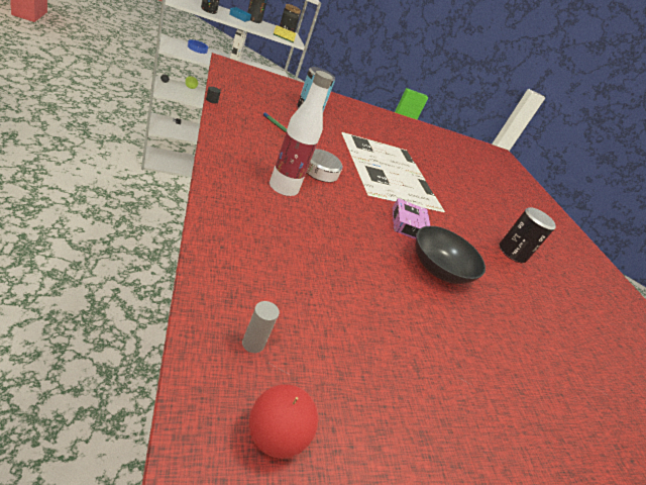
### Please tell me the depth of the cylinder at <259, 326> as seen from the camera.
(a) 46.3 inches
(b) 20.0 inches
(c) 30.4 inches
b

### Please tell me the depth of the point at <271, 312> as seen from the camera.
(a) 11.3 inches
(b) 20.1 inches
b

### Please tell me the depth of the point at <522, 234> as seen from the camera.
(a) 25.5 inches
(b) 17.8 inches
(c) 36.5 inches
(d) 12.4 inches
c

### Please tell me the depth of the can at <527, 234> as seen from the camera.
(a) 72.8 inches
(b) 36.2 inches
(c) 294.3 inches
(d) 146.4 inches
b

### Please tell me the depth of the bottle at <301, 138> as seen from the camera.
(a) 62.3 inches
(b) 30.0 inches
b

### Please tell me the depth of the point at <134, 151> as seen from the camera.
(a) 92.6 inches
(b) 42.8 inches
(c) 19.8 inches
a

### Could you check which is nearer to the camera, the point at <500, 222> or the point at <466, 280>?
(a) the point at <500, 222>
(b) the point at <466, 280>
b

